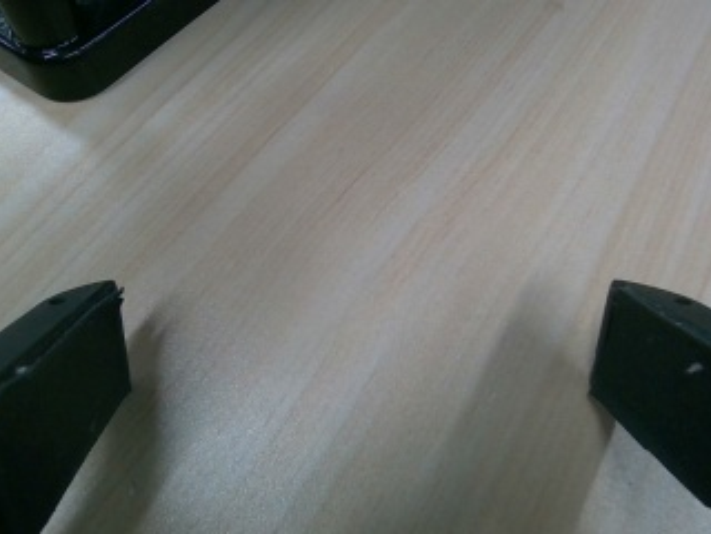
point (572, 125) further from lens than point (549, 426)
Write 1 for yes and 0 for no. 1
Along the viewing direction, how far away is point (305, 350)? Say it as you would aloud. ten centimetres
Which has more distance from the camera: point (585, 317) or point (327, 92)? point (327, 92)
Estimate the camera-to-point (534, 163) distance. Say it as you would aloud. thirteen centimetres
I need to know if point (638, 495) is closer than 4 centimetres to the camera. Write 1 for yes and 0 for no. 0
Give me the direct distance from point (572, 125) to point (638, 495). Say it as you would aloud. nine centimetres
